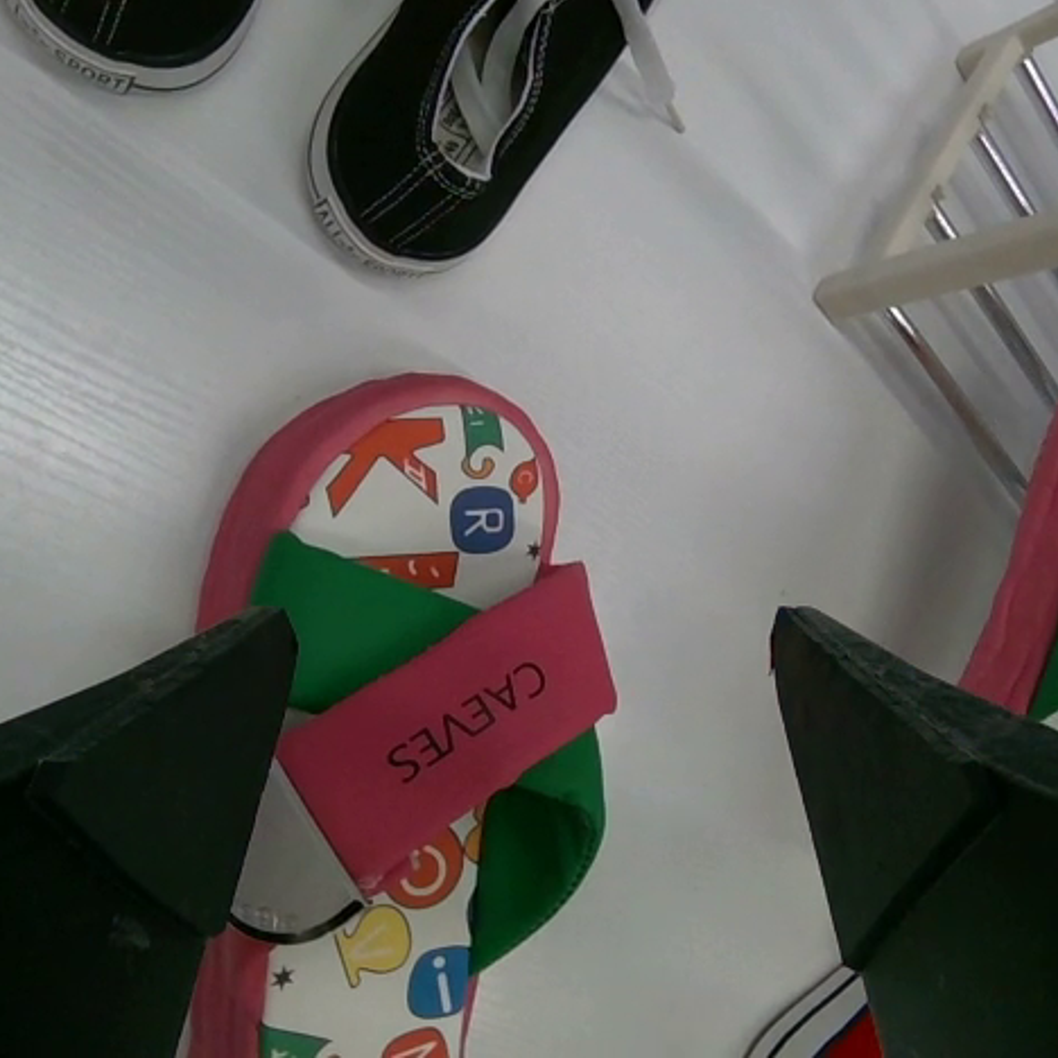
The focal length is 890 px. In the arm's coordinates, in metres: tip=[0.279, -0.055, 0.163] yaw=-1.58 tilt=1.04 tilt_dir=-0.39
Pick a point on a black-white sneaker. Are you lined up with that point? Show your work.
Black-white sneaker: pixel (129, 30)
Where the gripper would land if lowered straight down: (331, 602)
Gap right in the image ≈ -0.052 m
Gap up in the image ≈ 0.149 m
Image right, in the arm's axes = (cos(yaw), sin(yaw)) = (cos(-1.58), sin(-1.58)) = (-0.009, -1.000)
Image up, in the arm's axes = (-sin(yaw), cos(yaw)) = (1.000, -0.009)
Move = gap right × image right + gap up × image up = -0.052 × (-0.009, -1.000) + 0.149 × (1.000, -0.009) = (0.149, 0.051) m
Target = tip + move = (0.279, -0.055) + (0.149, 0.051) = (0.428, -0.004) m
Length of the move = √(0.149² + 0.051²) = 0.157 m
Lined up (within 0.02 m)? 0.157 ≥ 0.02, so no
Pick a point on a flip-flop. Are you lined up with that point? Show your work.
Flip-flop: pixel (394, 516)
Where the gripper would land if lowered straight down: (331, 602)
Gap right in the image ≈ 0.022 m
Gap up in the image ≈ 0.024 m
Image right, in the arm's axes = (cos(yaw), sin(yaw)) = (cos(-1.58), sin(-1.58)) = (-0.009, -1.000)
Image up, in the arm's axes = (-sin(yaw), cos(yaw)) = (1.000, -0.009)
Move = gap right × image right + gap up × image up = 0.022 × (-0.009, -1.000) + 0.024 × (1.000, -0.009) = (0.024, -0.022) m
Target = tip + move = (0.279, -0.055) + (0.024, -0.022) = (0.303, -0.077) m
Length of the move = √(0.024² + (-0.022)²) = 0.033 m
Lined up (within 0.02 m)? 0.033 ≥ 0.02, so no
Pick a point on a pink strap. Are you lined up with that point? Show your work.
Pink strap: pixel (419, 747)
Where the gripper would land if lowered straight down: (331, 602)
Gap right in the image ≈ 0.015 m
Gap up in the image ≈ -0.037 m
Image right, in the arm's axes = (cos(yaw), sin(yaw)) = (cos(-1.58), sin(-1.58)) = (-0.009, -1.000)
Image up, in the arm's axes = (-sin(yaw), cos(yaw)) = (1.000, -0.009)
Move = gap right × image right + gap up × image up = 0.015 × (-0.009, -1.000) + (-0.037) × (1.000, -0.009) = (-0.037, -0.015) m
Target = tip + move = (0.279, -0.055) + (-0.037, -0.015) = (0.242, -0.070) m
Length of the move = √((-0.037)² + (-0.015)²) = 0.040 m
Lined up (within 0.02 m)? 0.040 ≥ 0.02, so no
